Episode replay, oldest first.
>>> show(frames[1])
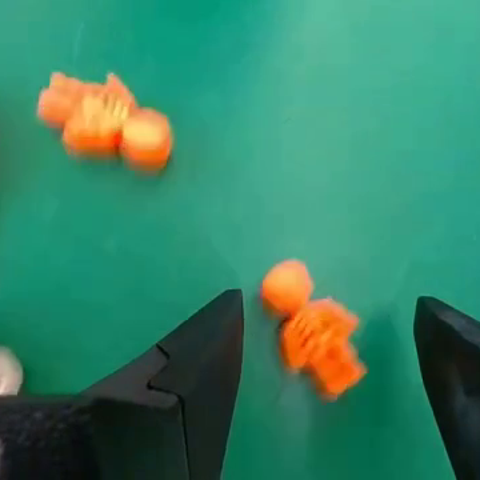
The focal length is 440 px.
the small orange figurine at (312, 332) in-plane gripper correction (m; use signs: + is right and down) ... -0.003, 0.006
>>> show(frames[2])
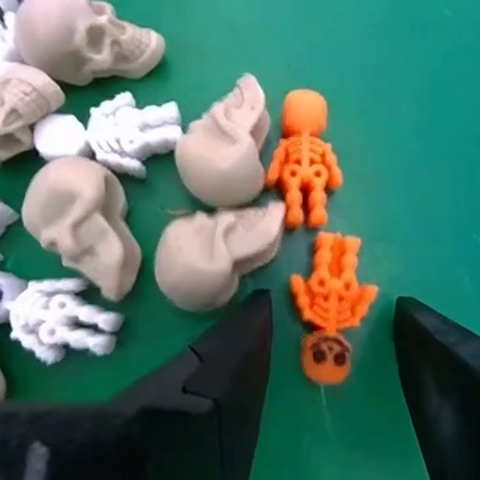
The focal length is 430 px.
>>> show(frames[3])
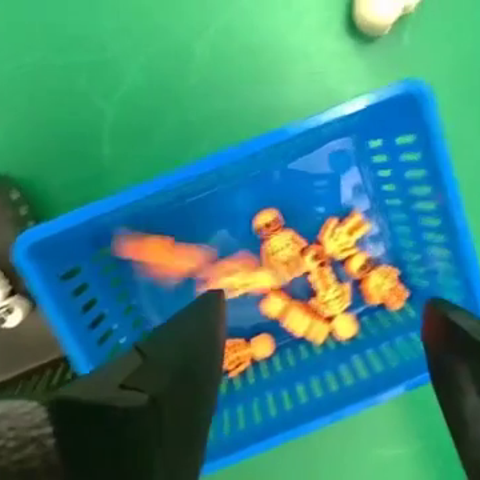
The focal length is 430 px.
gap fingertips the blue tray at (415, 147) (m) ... 0.085
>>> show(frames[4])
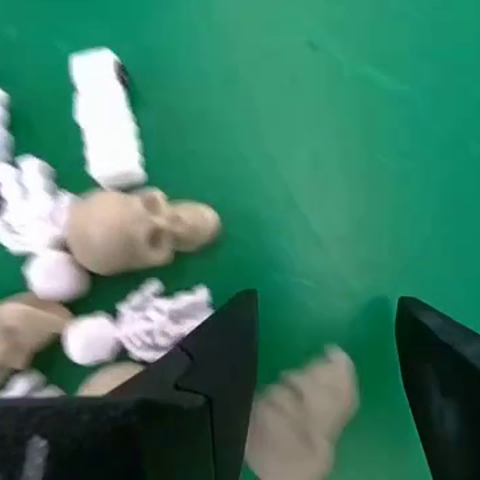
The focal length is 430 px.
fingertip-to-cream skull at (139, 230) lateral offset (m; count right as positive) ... -0.043
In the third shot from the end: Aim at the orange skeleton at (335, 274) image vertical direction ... up
